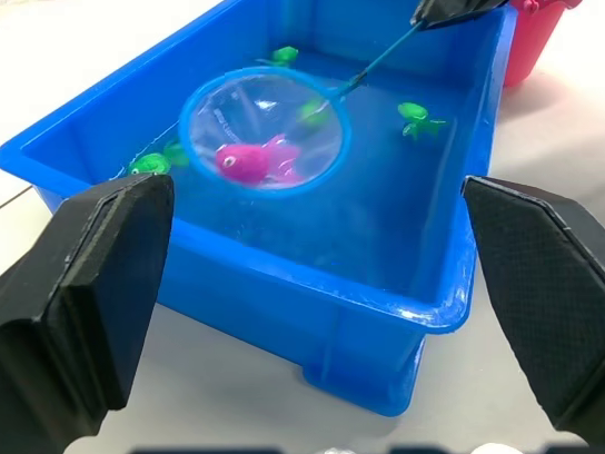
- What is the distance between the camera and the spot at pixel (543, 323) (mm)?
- 71 mm.
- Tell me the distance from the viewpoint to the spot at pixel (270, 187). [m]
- 0.193 m.
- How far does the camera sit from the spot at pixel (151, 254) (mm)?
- 81 mm.
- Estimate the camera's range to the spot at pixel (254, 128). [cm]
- 21.2 cm.
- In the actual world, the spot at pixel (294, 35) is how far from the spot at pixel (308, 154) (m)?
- 0.199 m.
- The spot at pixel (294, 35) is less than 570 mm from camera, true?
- Yep.
